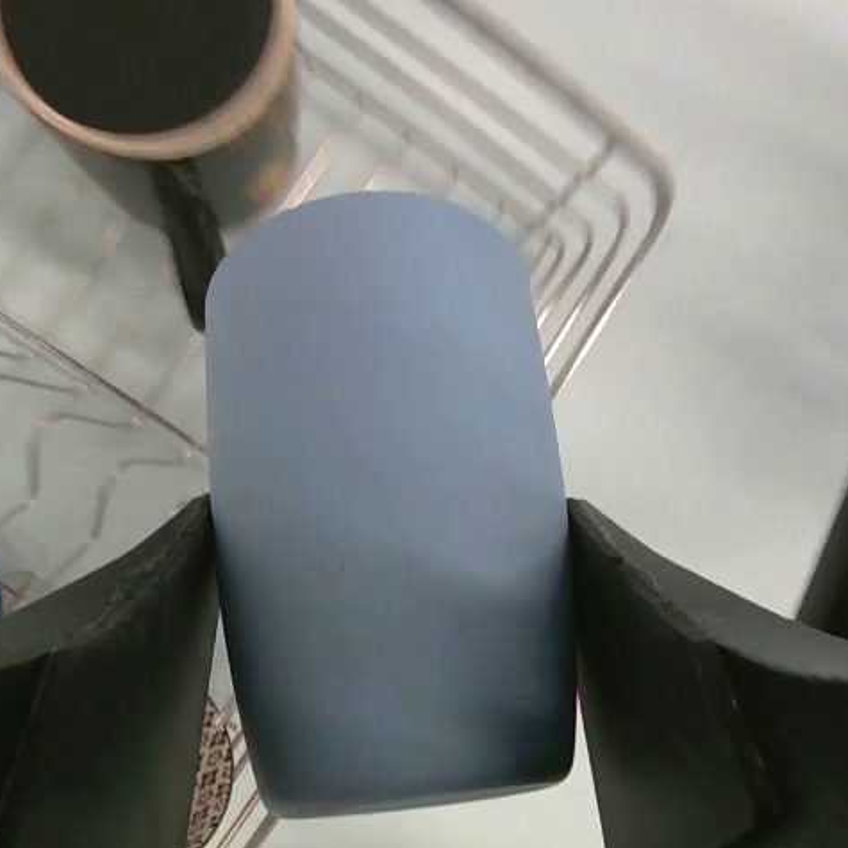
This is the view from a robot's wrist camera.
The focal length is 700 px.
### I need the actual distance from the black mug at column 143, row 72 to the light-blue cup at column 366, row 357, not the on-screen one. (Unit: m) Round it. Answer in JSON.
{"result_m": 0.17}

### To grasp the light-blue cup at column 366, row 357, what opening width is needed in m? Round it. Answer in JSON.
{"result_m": 0.06}

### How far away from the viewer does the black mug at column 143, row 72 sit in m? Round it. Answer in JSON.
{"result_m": 0.23}

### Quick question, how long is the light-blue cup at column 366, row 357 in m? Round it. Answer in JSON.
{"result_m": 0.11}

